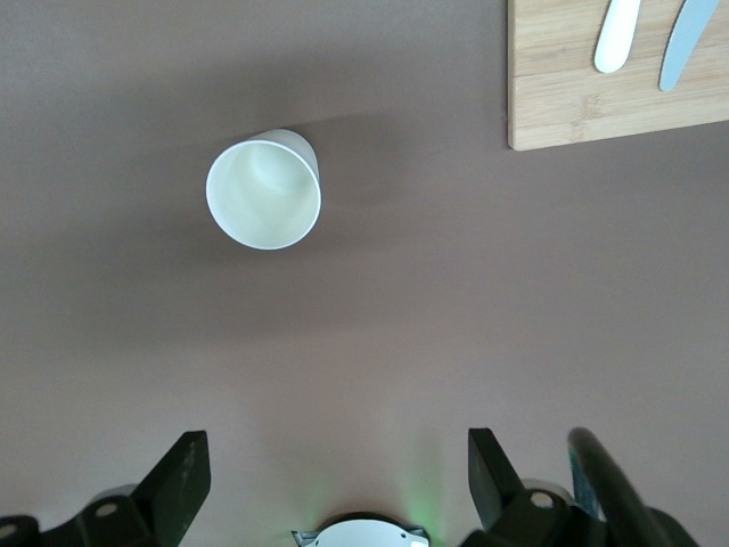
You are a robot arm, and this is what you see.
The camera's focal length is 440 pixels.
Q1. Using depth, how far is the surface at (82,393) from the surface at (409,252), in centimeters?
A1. 40 cm

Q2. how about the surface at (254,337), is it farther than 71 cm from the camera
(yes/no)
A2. No

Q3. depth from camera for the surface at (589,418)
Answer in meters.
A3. 0.52 m

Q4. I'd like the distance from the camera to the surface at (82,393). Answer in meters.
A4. 0.49 m

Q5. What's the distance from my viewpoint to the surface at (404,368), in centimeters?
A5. 47 cm

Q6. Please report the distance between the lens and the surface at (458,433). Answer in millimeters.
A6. 525 mm

